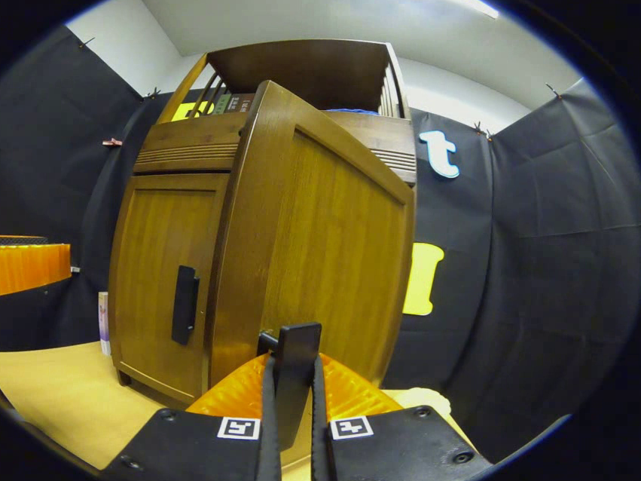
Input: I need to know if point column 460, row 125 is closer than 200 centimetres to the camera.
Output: yes
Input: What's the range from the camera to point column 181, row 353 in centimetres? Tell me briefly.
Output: Somewhere near 33.6 centimetres.
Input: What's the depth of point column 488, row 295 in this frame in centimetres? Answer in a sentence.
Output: It's about 85.2 centimetres away.
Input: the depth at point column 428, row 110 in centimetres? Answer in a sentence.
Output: I'd estimate 112.2 centimetres.
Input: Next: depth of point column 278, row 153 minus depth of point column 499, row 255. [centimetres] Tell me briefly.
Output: Around -71.4 centimetres, I think.
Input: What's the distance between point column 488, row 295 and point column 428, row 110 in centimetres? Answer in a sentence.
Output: I get 115.6 centimetres.
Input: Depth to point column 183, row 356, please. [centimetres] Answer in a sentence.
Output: I'd estimate 33.5 centimetres.
